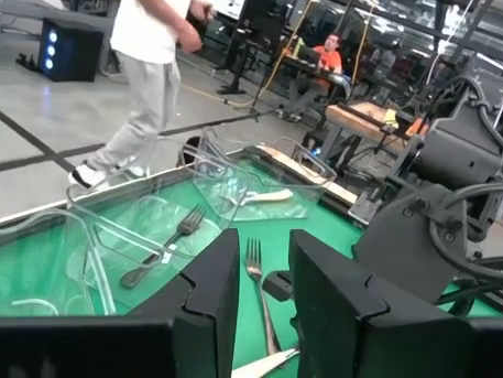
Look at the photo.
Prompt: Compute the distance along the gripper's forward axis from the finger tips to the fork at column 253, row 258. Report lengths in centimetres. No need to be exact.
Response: Around 38 centimeters forward.

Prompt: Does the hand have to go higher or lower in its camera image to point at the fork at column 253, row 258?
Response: That's a move down.

